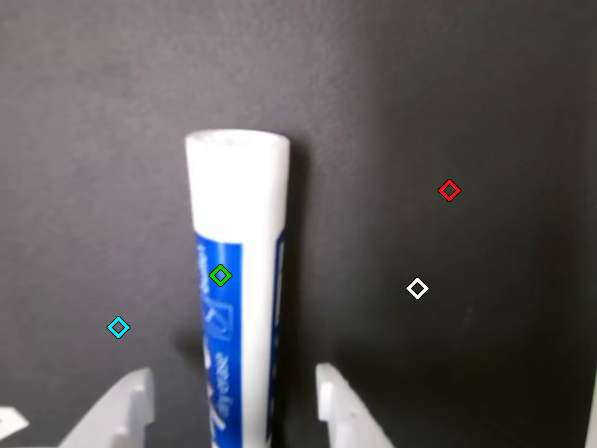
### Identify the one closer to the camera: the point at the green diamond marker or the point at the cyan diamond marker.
the point at the green diamond marker

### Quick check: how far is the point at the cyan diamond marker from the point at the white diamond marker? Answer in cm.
8 centimetres

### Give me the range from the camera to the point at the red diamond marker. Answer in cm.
7 centimetres

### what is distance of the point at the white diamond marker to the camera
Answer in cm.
9 centimetres

